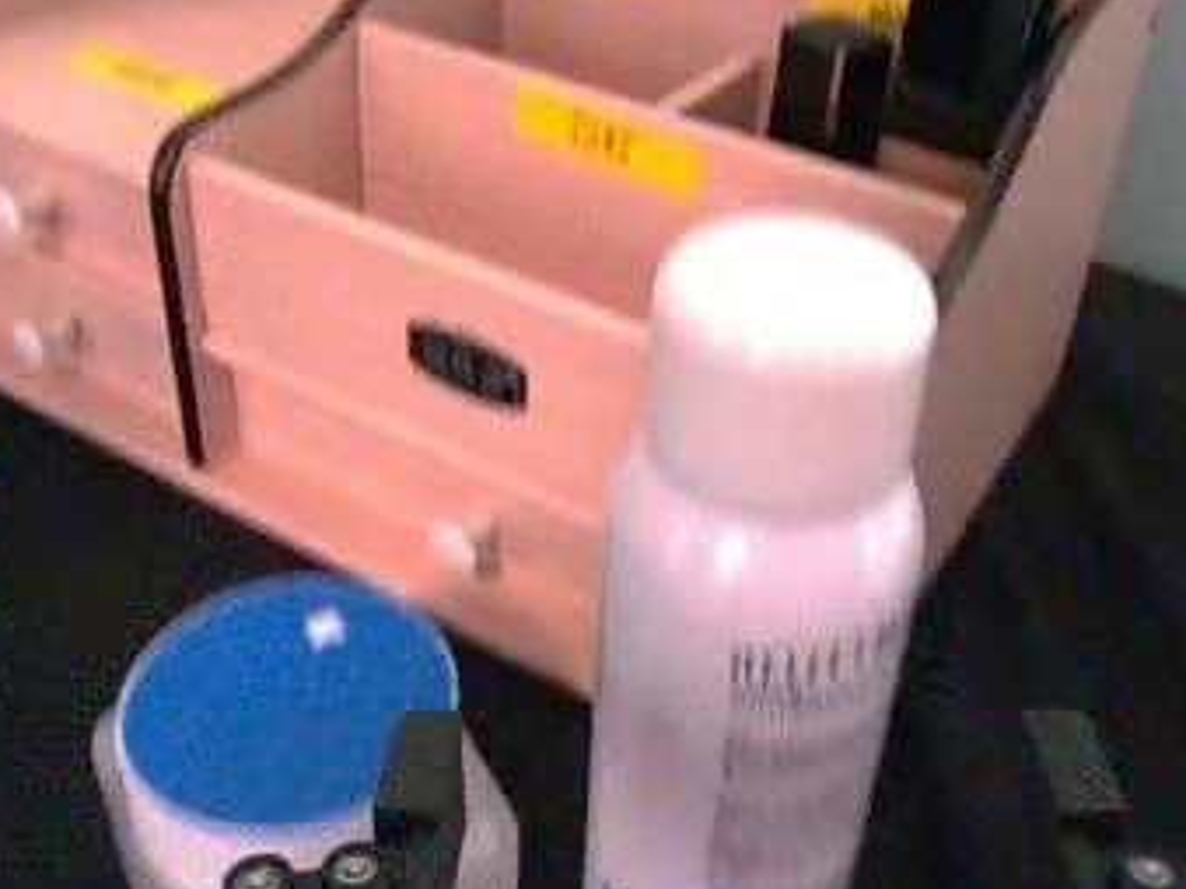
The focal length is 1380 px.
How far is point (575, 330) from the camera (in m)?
0.262
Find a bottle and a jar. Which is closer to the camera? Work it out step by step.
Bottle: at (746, 645), depth ≈ 17.5 cm
Jar: at (285, 733), depth ≈ 21.8 cm
Comparison: 17.5 < 21.8
Closer to the camera: bottle
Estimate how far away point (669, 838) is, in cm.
19.9
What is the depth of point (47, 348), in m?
0.356
